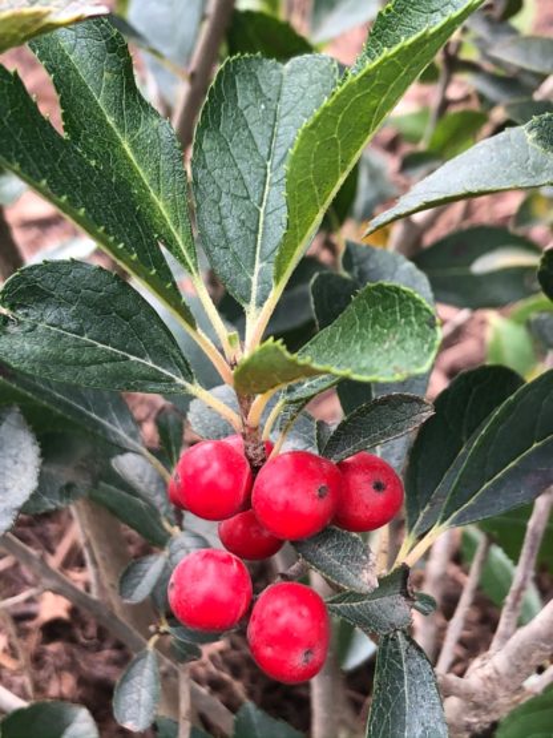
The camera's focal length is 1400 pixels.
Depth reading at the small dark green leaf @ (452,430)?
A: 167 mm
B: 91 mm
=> A
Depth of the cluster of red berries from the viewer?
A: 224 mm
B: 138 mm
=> B
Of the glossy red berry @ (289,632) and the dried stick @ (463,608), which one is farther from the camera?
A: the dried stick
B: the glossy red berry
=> A
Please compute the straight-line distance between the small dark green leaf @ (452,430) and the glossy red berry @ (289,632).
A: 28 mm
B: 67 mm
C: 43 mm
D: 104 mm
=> C
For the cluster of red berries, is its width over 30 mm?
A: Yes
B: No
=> B
